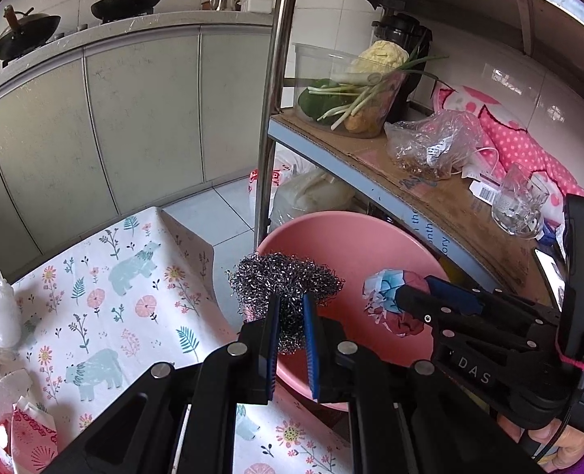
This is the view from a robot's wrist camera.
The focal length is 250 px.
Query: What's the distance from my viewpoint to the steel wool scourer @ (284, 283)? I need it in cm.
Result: 13 centimetres, roughly.
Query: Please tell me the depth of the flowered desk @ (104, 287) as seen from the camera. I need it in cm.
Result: Approximately 19 centimetres.
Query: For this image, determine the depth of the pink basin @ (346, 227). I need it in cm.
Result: About 30 centimetres from the camera.
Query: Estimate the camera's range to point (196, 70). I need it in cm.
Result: Looks like 67 centimetres.
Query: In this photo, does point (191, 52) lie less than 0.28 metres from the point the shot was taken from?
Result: no
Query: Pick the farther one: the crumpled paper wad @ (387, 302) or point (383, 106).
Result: I'd go with point (383, 106).
